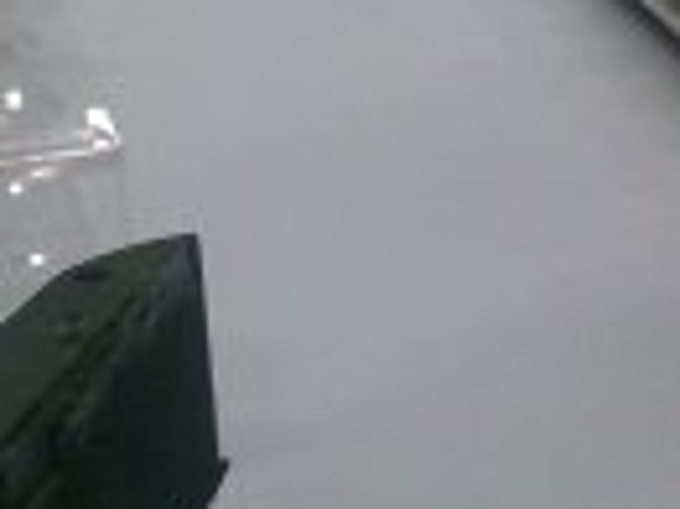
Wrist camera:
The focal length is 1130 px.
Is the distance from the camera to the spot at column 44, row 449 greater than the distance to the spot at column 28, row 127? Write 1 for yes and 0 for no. 0
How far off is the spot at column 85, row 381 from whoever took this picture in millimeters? 79 millimeters
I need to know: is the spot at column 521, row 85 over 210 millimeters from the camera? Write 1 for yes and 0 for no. 1
